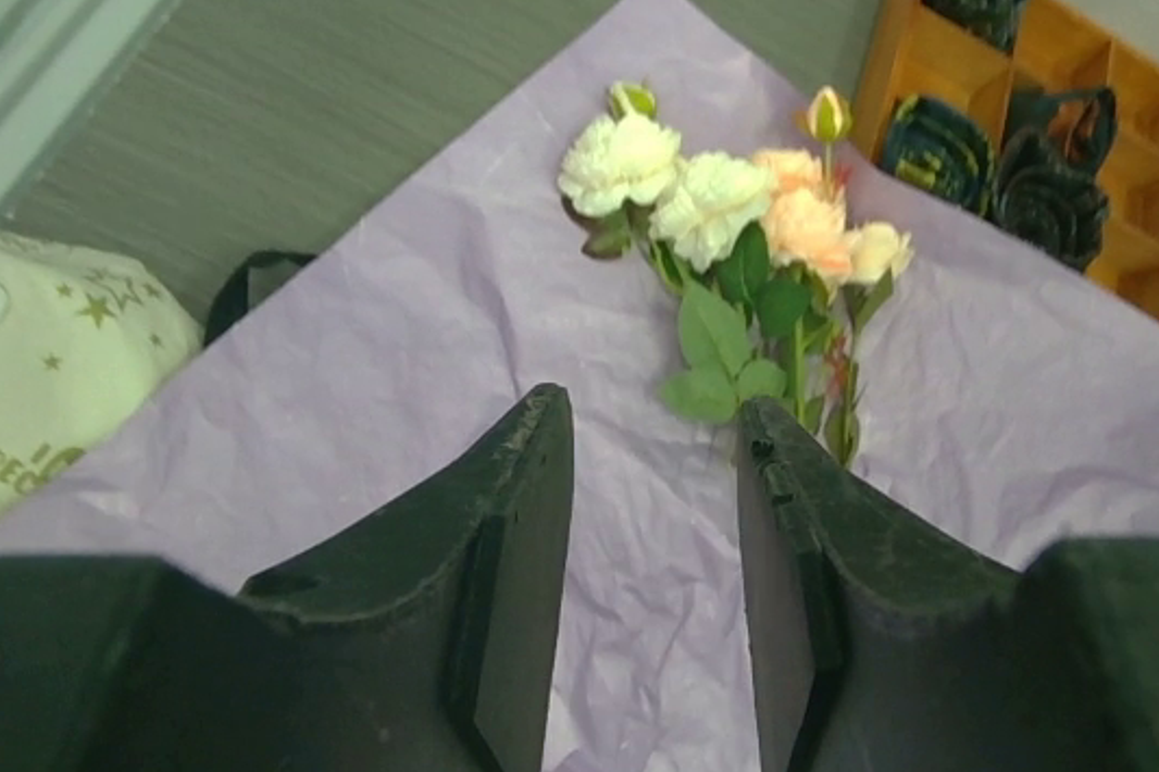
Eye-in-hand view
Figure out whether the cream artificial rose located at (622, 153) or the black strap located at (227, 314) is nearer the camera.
the black strap
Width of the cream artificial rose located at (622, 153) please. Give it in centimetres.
approximately 6.3 centimetres
